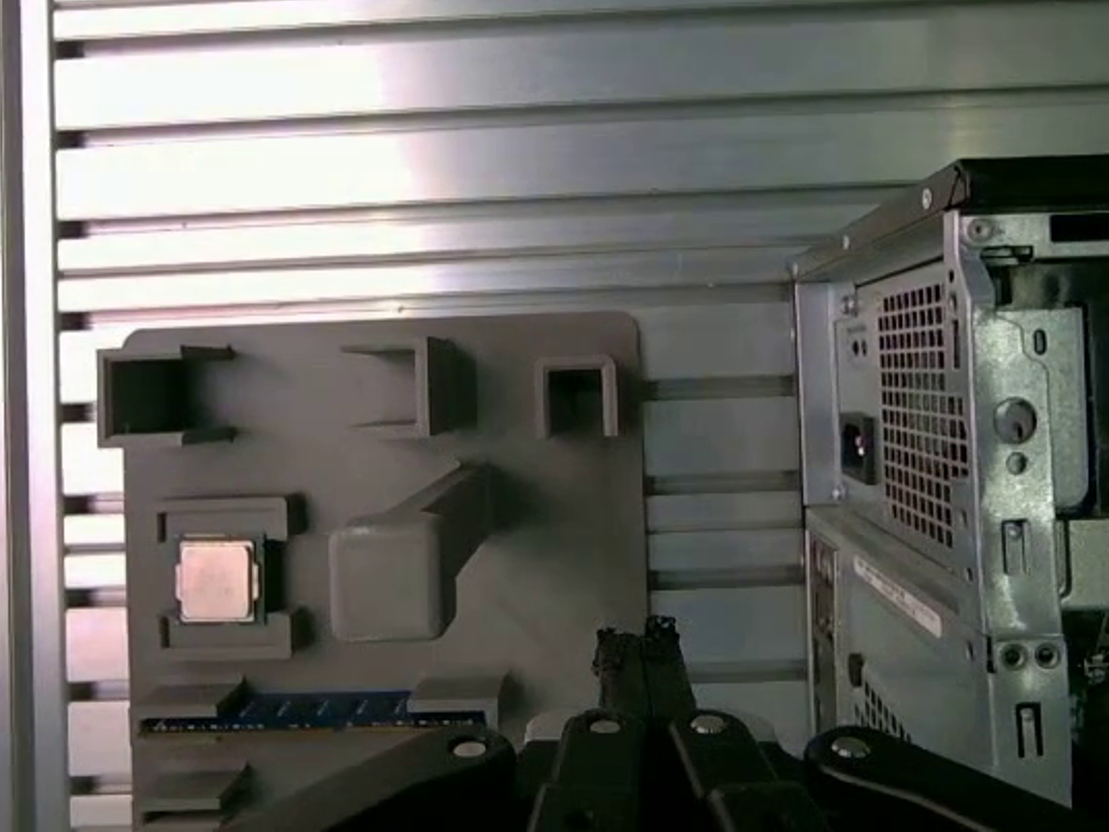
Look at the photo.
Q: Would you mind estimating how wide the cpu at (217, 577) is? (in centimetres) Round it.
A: Something like 3 centimetres.
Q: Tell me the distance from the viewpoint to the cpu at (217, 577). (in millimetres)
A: Approximately 328 millimetres.
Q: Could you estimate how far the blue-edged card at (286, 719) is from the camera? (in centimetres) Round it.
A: Roughly 32 centimetres.
